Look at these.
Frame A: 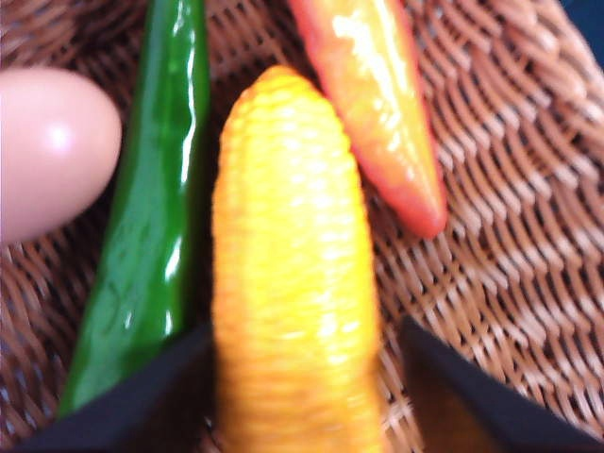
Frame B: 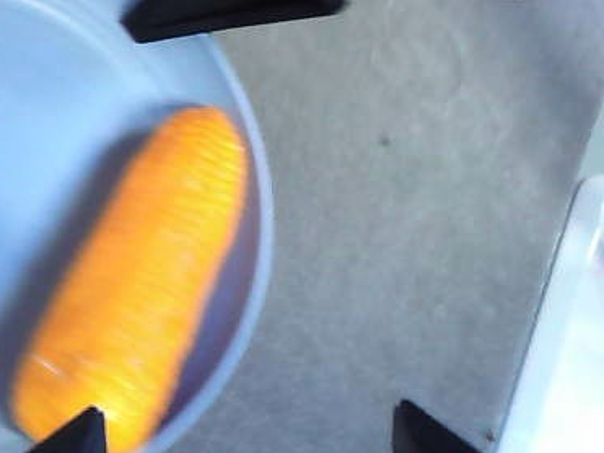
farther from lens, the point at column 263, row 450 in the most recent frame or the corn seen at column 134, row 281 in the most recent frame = point at column 263, row 450 in the most recent frame
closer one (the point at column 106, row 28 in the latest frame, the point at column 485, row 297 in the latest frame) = point at column 106, row 28 in the latest frame
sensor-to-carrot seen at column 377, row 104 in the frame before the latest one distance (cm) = 12.2
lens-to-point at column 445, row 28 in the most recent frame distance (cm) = 44.7
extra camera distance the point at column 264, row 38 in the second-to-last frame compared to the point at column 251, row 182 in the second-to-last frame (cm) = 5.0
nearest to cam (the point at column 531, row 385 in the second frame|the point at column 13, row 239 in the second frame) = point at column 13, row 239 in the second frame
